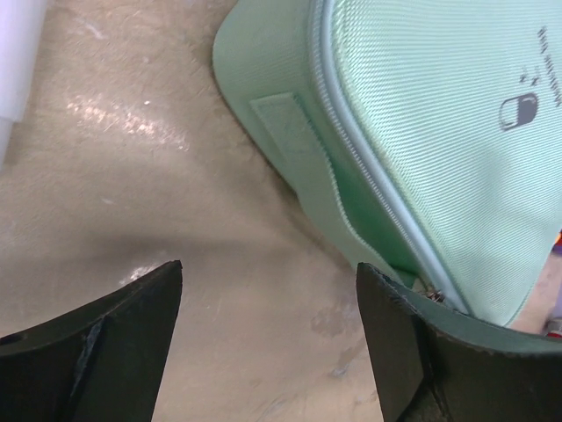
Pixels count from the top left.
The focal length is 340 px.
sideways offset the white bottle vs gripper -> Left: 8.2 cm
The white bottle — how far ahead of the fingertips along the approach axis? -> 4.2 cm
